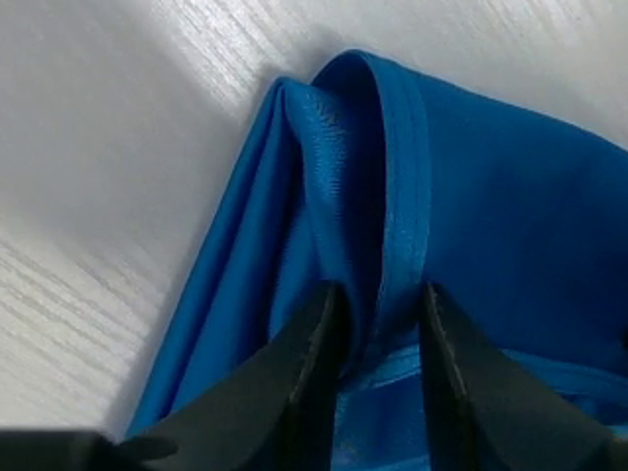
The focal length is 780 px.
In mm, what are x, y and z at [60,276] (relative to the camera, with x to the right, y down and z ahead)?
(-52, 8, 165)

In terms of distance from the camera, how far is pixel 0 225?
0.157 m

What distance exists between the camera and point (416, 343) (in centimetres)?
15.1

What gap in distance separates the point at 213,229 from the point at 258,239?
0.011m

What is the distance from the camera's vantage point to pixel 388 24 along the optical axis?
0.165m

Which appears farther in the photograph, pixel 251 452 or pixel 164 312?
pixel 164 312

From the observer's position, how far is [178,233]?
0.169 metres

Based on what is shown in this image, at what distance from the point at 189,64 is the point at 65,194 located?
0.117 ft

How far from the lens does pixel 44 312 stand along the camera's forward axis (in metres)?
0.167

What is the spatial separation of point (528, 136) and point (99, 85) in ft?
0.296

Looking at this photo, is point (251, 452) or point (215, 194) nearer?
point (251, 452)

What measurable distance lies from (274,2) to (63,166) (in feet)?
0.173

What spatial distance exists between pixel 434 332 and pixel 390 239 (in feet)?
0.075

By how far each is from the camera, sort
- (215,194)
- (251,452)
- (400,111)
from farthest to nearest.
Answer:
(215,194) > (400,111) > (251,452)

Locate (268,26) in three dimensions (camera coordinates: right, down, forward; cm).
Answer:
(-0.9, -4.2, 15.7)

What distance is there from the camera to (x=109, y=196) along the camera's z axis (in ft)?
0.531

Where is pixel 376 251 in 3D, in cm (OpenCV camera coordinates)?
(1.2, 0.3, 14.9)

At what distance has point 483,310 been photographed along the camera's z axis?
0.183 m

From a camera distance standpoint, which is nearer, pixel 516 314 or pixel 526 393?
pixel 526 393

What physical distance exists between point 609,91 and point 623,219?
33 millimetres

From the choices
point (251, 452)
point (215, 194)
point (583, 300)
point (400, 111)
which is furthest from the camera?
point (583, 300)

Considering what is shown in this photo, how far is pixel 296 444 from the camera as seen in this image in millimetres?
77

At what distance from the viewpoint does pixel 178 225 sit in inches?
6.64
